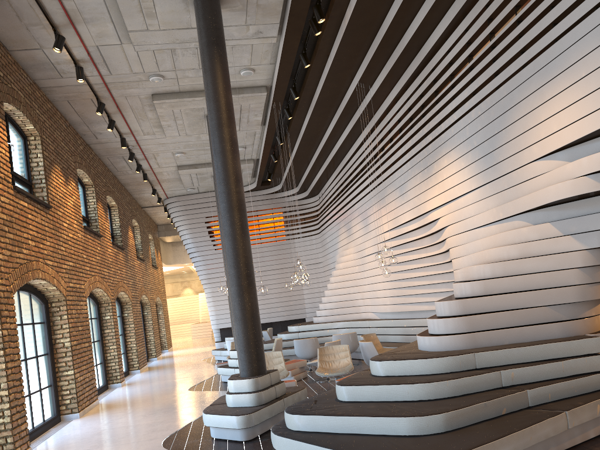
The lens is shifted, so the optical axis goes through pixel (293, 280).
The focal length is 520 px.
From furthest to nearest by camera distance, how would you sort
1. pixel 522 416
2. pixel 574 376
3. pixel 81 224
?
pixel 81 224 → pixel 574 376 → pixel 522 416

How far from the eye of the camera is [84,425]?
28.8ft

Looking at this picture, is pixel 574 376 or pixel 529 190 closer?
pixel 574 376

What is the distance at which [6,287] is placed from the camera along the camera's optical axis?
7015 mm

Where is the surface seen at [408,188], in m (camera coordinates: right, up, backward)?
(2.15, 1.73, -9.73)

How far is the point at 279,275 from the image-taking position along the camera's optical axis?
64.6 ft

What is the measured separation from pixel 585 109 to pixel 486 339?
245 centimetres

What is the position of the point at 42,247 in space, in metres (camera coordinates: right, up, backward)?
(-4.21, 0.56, -8.64)

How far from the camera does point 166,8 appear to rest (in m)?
7.35

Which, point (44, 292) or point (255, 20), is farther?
point (44, 292)

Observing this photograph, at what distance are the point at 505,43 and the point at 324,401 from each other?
184 inches

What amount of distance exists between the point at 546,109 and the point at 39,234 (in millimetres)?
7692

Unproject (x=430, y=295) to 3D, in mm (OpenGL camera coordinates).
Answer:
(2808, -290, -10591)

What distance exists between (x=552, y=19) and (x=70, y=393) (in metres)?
9.27

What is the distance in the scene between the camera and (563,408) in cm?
474

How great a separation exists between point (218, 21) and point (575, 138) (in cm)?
488

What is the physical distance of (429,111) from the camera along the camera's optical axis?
341 inches

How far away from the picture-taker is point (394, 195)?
34.4 ft

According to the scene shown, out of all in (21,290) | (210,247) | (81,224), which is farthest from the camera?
(210,247)

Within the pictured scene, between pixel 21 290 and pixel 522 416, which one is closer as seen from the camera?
pixel 522 416

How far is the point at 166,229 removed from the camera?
1009 inches

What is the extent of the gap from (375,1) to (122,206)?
11.5 meters

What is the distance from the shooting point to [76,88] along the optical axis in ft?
32.0
